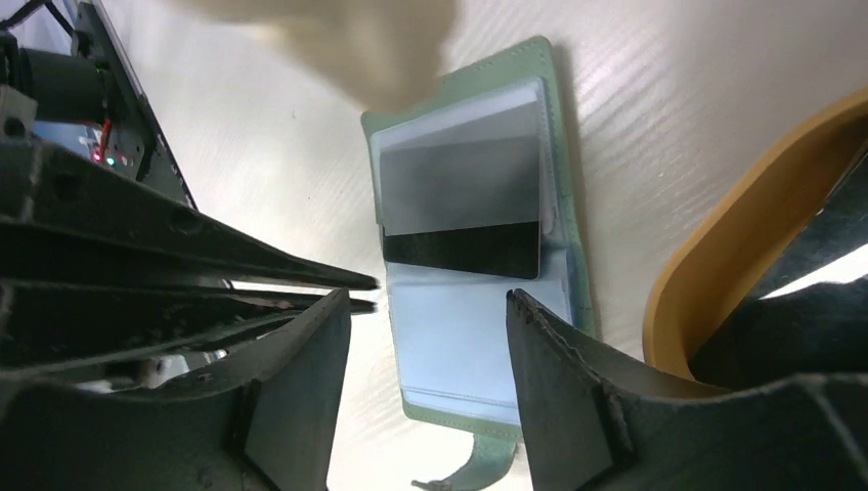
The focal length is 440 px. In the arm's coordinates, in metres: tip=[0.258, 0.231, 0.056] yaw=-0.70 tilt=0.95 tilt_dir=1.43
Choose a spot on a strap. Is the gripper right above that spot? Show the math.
Strap: at (483, 471)
Going straight down, the gripper lands at: (490, 277)
Offset right in the image ≈ -0.005 m
Offset up in the image ≈ -0.090 m
Image right, in the arm's axes = (cos(yaw), sin(yaw)) = (cos(-0.70), sin(-0.70)) = (0.765, -0.644)
Image up, in the arm's axes = (-sin(yaw), cos(yaw)) = (0.644, 0.765)
Move = offset right · image right + offset up · image up = -0.005 · (0.765, -0.644) + (-0.090) · (0.644, 0.765) = (-0.062, -0.066) m
New position = tip + move = (0.258, 0.231) + (-0.062, -0.066) = (0.196, 0.165) m
Distance to move = √((-0.062)² + (-0.066)²) = 0.091 m
Lined up (within 0.02 m)? 0.091 ≥ 0.02, so no
